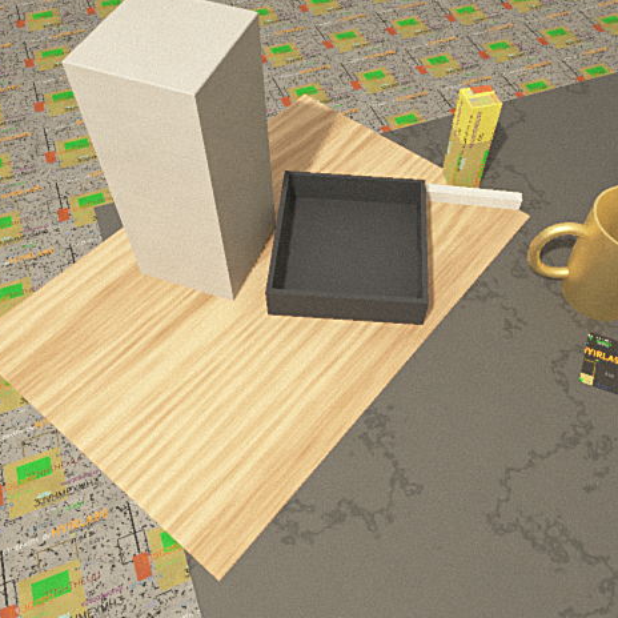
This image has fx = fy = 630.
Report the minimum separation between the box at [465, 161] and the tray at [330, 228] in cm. 4 cm
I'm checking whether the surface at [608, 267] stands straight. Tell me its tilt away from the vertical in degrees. 1°
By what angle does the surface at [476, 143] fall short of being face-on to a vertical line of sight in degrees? 90°
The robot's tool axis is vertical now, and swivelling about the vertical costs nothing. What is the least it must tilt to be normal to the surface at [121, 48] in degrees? 0°
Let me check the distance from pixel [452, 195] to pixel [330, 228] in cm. 13 cm
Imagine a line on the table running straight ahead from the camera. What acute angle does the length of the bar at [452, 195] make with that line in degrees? 81°
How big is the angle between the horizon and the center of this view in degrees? 56°
